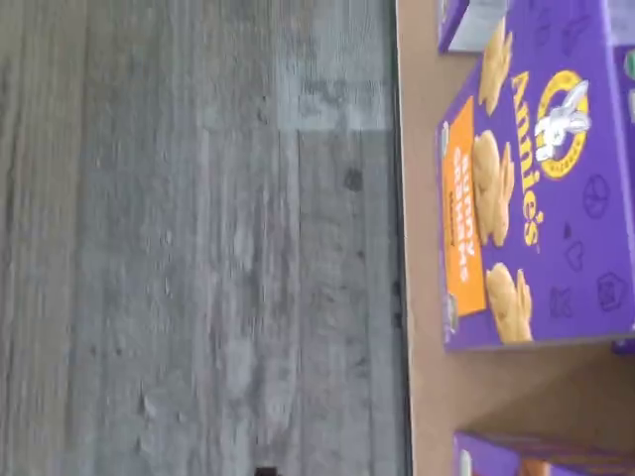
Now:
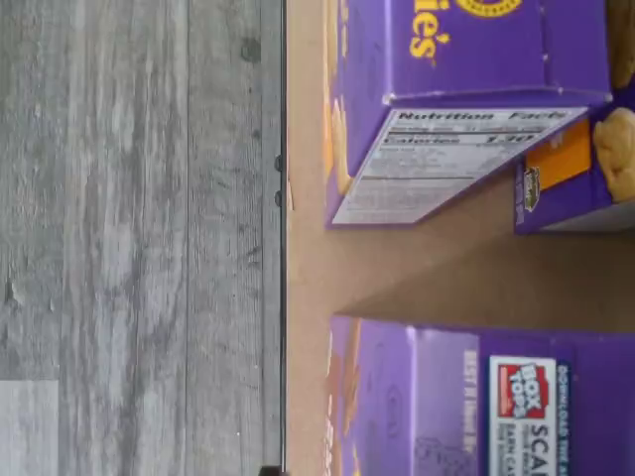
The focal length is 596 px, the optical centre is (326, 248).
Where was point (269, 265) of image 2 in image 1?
[376, 375]
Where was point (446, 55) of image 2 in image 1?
out of view
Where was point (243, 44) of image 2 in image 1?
[347, 174]
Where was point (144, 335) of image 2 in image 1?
[264, 444]
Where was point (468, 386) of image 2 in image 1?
out of view
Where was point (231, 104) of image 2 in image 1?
[338, 228]
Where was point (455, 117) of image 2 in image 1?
out of view
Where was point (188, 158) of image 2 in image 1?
[300, 277]
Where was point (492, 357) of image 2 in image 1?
out of view
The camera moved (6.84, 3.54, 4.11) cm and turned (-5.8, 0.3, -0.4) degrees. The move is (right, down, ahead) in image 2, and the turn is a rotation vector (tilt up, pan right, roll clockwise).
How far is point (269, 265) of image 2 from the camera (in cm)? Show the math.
Same point in image 1: (376, 375)
Lens distortion: small
Without the rotation = (376, 375) rotated by (5.8, -0.3, 0.4) degrees = (371, 313)
Parallax in x = 371 - 269 = 102 px
Pixels from centre = 371 - 326 = 45 px
Depth = (focal length * move right - pixels from centre * move ahead) / parallax = (596 * 6.84 - 45 * 4.11) / 102 = (4076.64 - 184.95) / 102 = 3891.69 / 102 = 38.2 cm
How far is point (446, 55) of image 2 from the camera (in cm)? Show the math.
Same point in image 1: out of view, so can't triangulate
Depth ≈ 11.8 cm
